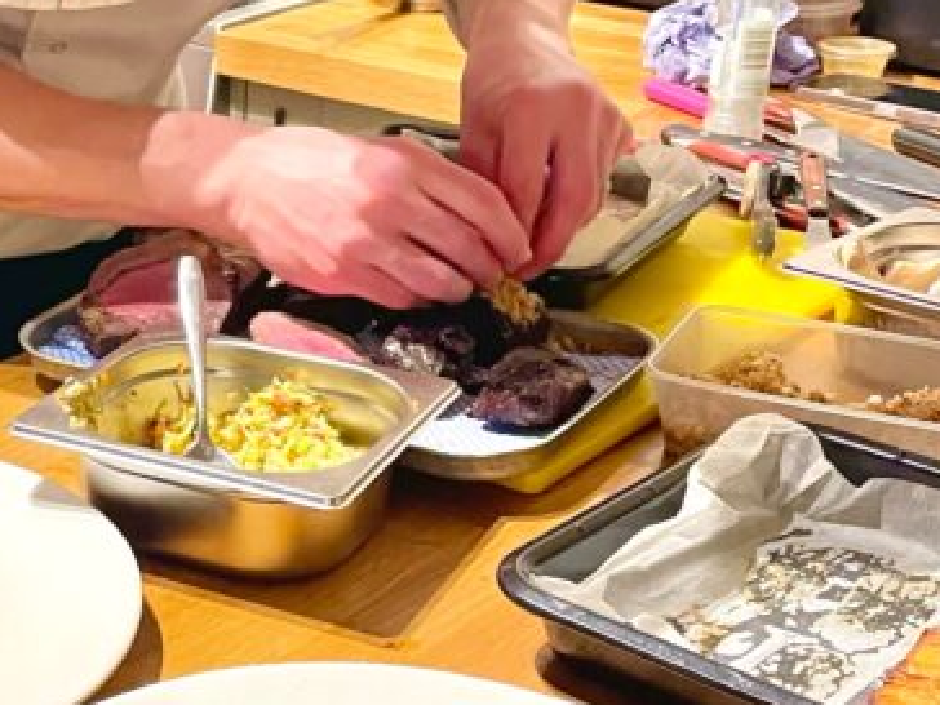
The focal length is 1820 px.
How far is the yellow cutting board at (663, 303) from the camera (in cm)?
150.8
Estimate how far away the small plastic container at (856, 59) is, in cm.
235.9
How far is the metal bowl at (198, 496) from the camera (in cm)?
108.3
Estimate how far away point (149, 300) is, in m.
1.286
